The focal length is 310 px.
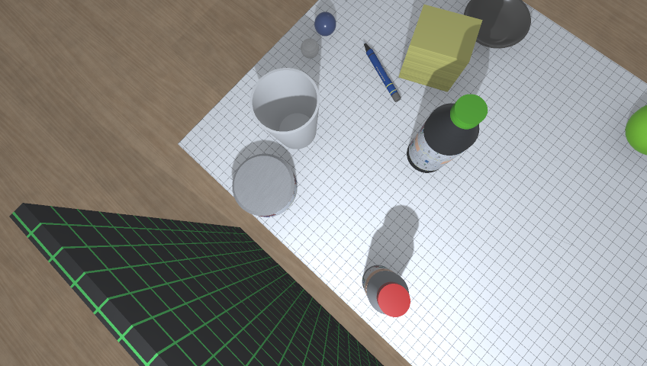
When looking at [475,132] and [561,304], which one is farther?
[561,304]

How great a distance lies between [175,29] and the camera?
124.4 centimetres

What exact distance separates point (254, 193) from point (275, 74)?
0.153 m

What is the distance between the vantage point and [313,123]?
378 mm

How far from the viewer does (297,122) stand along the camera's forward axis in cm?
46.3

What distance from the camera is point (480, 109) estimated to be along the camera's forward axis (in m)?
0.292

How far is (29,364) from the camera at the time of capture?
1051 mm

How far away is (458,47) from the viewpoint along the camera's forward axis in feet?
1.271

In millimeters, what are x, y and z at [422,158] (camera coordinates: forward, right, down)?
(394, 124, -31)

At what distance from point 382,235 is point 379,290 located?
0.450ft

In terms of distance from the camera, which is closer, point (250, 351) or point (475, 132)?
point (475, 132)

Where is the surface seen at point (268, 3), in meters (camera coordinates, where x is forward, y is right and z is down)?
(1.241, -0.218, -0.709)

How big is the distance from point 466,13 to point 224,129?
39.7cm

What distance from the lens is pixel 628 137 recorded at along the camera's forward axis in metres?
0.416

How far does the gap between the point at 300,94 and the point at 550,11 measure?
1264 mm

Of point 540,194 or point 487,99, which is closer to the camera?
point 540,194

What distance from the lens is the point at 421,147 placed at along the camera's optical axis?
376mm
